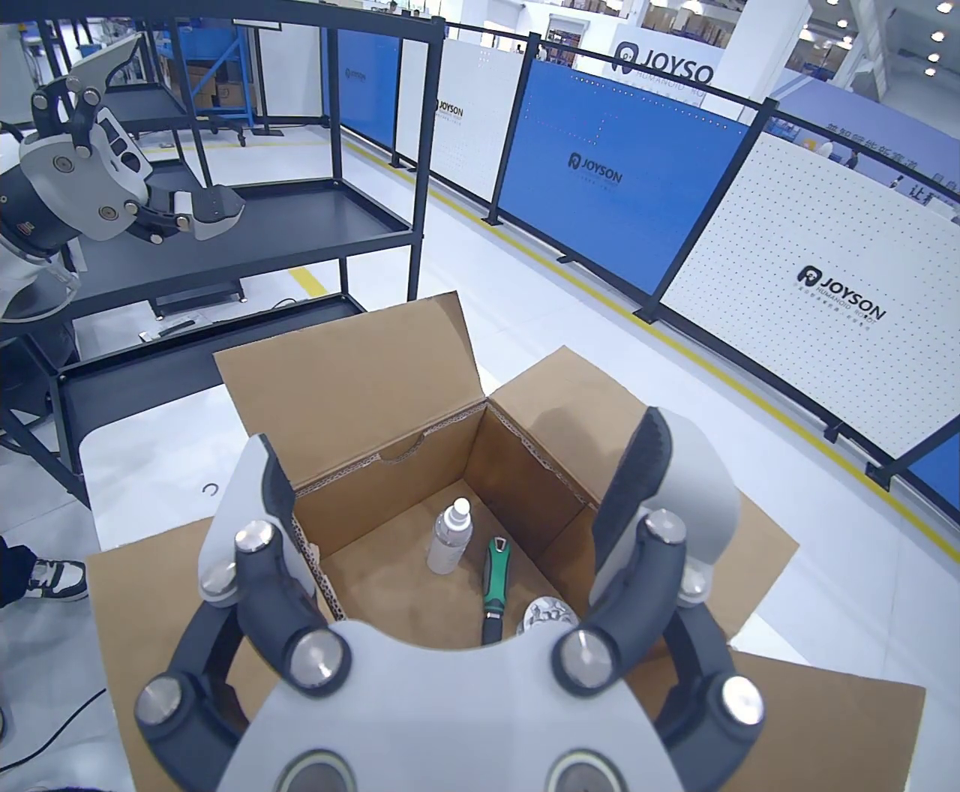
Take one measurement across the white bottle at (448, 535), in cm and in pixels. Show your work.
Physical size ≈ 3.7 cm
Edges: (432, 531), (469, 541)
Size in the image = √((469 − 432)² + (541 − 531)²) = 38 px
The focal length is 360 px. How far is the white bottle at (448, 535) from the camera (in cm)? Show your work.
Distance = focal length × physical size ÷ size in the image = 360 × 3.7 ÷ 38 = 35.1 cm
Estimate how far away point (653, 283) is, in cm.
217.9
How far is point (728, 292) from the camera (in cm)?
194.9
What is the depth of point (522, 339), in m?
1.791
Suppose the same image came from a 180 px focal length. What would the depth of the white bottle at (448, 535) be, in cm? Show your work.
Distance = focal length × physical size ÷ size in the image = 180 × 3.7 ÷ 38 = 17.5 cm
